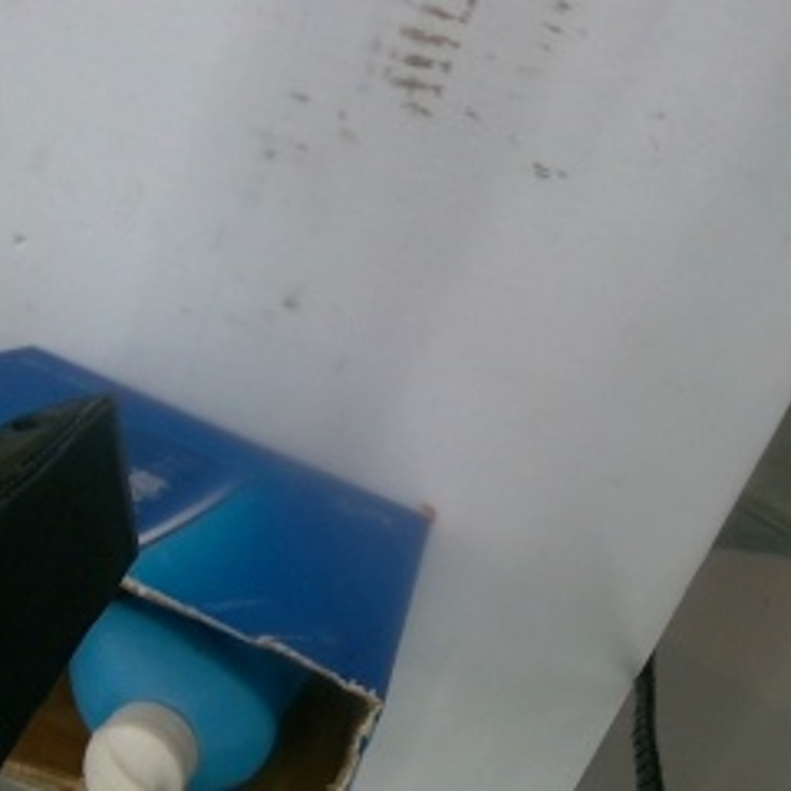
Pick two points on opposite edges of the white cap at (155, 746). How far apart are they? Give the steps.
Physical size ≈ 3.2 cm
Edges: (90, 746), (196, 746)
Size in pixels = 196 - 90 = 106 px
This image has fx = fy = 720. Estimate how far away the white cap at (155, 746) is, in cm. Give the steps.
Depth = focal length * physical size / size in pixels = 720 * 3.2 / 106 = 21.7 cm
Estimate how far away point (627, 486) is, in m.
0.382
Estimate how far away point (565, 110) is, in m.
0.346
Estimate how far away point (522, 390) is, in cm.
37.7
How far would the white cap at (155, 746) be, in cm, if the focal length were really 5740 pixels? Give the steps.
Depth = focal length * physical size / size in pixels = 5740 * 3.2 / 106 = 173.3 cm
